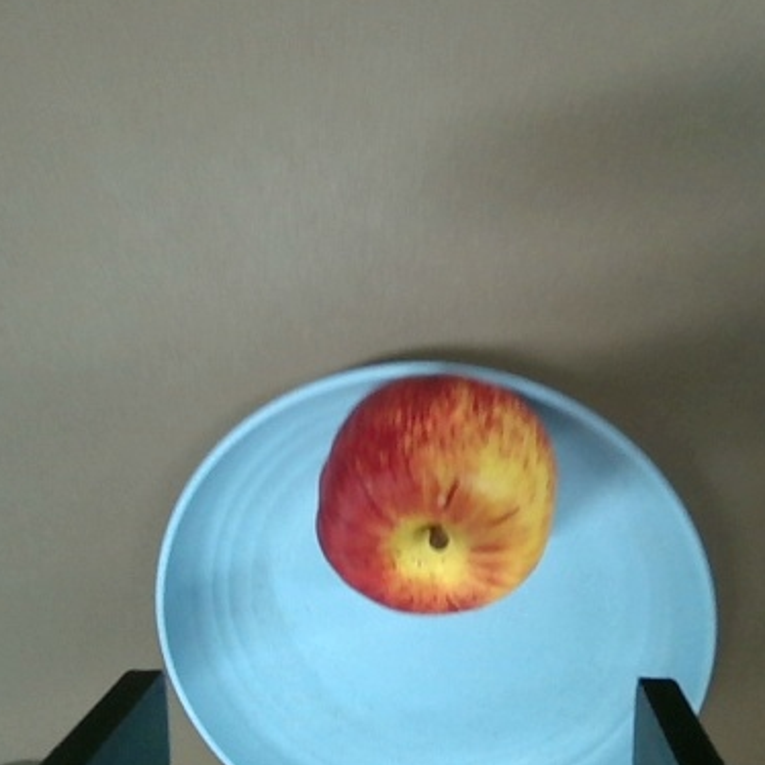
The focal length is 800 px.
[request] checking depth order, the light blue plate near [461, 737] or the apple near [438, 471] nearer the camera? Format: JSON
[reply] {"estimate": "apple"}
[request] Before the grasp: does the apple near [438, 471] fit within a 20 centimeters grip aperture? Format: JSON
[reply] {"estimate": true}
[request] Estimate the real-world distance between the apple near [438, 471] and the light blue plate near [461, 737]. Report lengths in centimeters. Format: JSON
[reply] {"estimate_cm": 15.1}
